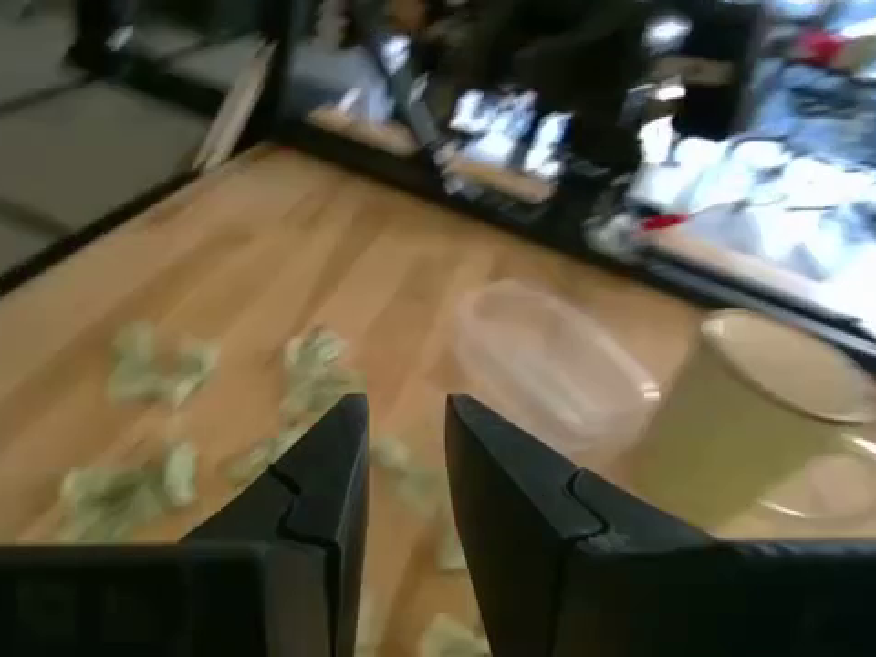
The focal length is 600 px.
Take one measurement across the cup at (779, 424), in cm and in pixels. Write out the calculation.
Actual span ≈ 12.9 cm
Endpoints: (720, 522), (827, 346)
Span in pixels = sqrt((827 - 720)^2 + (522 - 346)^2) = 206 px
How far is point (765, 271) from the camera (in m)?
0.702
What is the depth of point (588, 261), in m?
0.642
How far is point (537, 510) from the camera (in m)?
0.069
